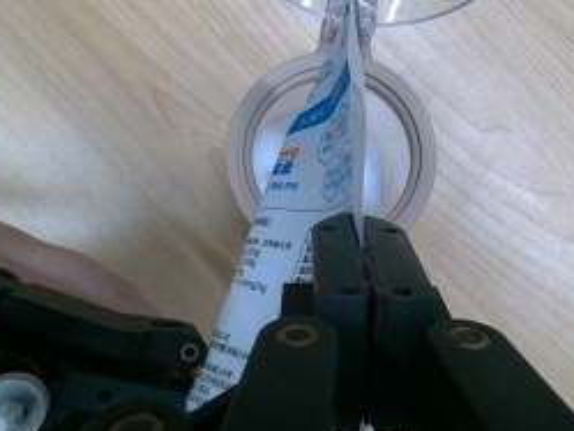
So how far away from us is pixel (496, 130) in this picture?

0.281 m

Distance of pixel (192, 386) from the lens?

0.142 m

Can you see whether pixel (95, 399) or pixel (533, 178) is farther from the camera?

Pixel (533, 178)

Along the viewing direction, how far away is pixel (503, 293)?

0.278 m

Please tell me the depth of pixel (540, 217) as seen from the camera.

0.279 m

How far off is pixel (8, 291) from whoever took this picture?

0.130 m

